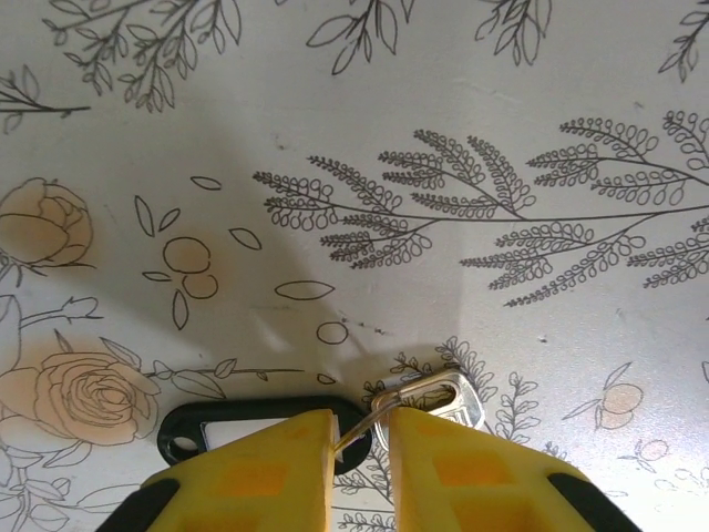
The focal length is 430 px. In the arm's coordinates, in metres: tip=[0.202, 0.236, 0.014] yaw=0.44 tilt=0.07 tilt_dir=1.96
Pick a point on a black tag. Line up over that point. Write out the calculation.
Black tag: at (221, 427)
Where the gripper would land: (362, 418)
Error right in the image ~ -0.032 m
Error up in the image ~ -0.002 m
Image right, in the arm's axes = (cos(yaw), sin(yaw)) = (cos(0.44), sin(0.44)) = (0.905, 0.426)
Image up, in the arm's axes = (-sin(yaw), cos(yaw)) = (-0.426, 0.905)
Move = error right * image right + error up * image up = -0.032 * (0.905, 0.426) + (-0.002) * (-0.426, 0.905) = (-0.028, -0.015) m
New position = tip + move = (0.202, 0.236) + (-0.028, -0.015) = (0.174, 0.221) m
Length of the move = sqrt((-0.028)**2 + (-0.015)**2) = 0.032 m
Lined up to begin with (within 0.02 m)? 0.032 >= 0.02, so no
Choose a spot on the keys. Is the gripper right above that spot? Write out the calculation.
Keys: at (450, 398)
Where the gripper would land: (362, 418)
Error right in the image ~ 0.020 m
Error up in the image ~ 0.005 m
Image right, in the arm's axes = (cos(yaw), sin(yaw)) = (cos(0.44), sin(0.44)) = (0.905, 0.426)
Image up, in the arm's axes = (-sin(yaw), cos(yaw)) = (-0.426, 0.905)
Move = error right * image right + error up * image up = 0.020 * (0.905, 0.426) + 0.005 * (-0.426, 0.905) = (0.016, 0.013) m
New position = tip + move = (0.202, 0.236) + (0.016, 0.013) = (0.218, 0.249) m
Length of the move = sqrt(0.016**2 + 0.013**2) = 0.021 m
Lined up (within 0.02 m)? 0.021 >= 0.02, so no
